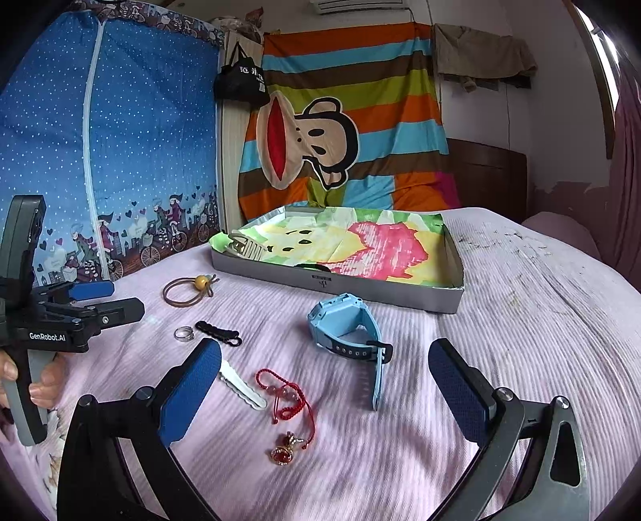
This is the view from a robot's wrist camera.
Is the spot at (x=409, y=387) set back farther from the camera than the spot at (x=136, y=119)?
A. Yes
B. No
B.
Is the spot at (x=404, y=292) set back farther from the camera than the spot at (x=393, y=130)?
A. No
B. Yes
A.
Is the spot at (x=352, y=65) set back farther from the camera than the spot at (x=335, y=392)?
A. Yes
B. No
A.
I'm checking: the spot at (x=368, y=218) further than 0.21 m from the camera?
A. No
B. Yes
B.
